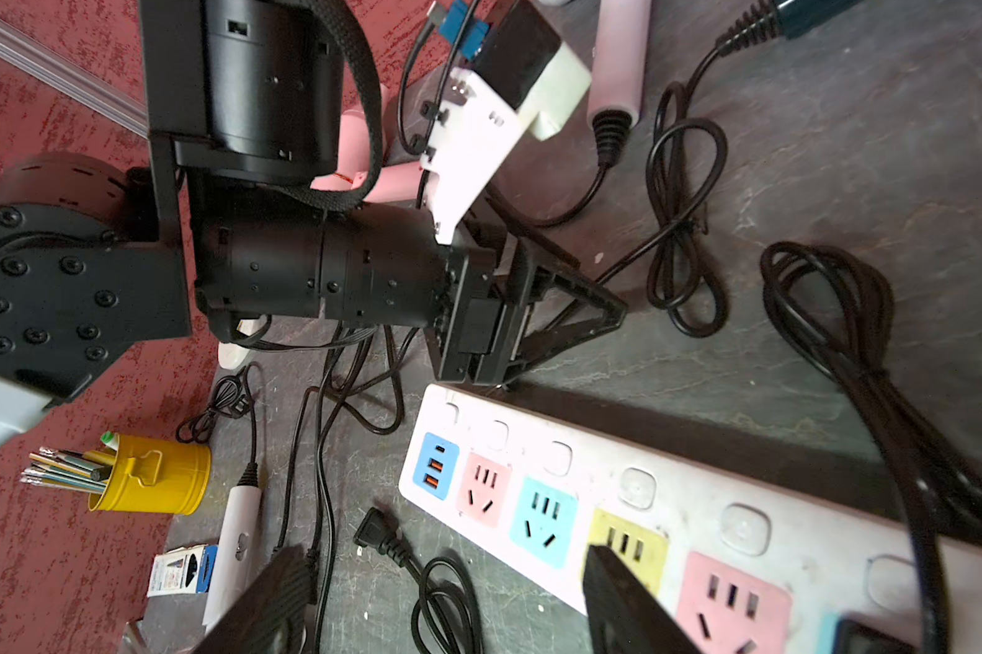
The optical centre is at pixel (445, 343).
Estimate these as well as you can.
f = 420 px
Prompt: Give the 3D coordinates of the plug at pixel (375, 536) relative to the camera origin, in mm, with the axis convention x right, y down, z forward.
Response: [-53, 143, 320]

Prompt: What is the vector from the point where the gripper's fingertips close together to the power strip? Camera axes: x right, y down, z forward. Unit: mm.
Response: [119, 29, 62]

